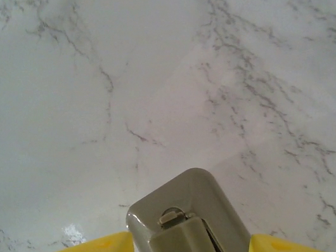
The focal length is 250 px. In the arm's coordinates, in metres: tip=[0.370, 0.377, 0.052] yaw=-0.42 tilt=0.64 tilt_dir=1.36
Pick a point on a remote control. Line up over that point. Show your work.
Remote control: at (180, 207)
Going straight down, the gripper lands at: (194, 242)
Error right in the image ≈ -0.007 m
Error up in the image ≈ 0.013 m
Image right, in the arm's axes = (cos(yaw), sin(yaw)) = (cos(-0.42), sin(-0.42)) = (0.913, -0.408)
Image up, in the arm's axes = (-sin(yaw), cos(yaw)) = (0.408, 0.913)
Move = error right × image right + error up × image up = -0.007 × (0.913, -0.408) + 0.013 × (0.408, 0.913) = (-0.001, 0.015) m
Goal = tip + move = (0.370, 0.377) + (-0.001, 0.015) = (0.369, 0.392) m
Distance to move = √((-0.001)² + 0.015²) = 0.015 m
Lined up already (within 0.02 m)? 0.015 < 0.02, so yes
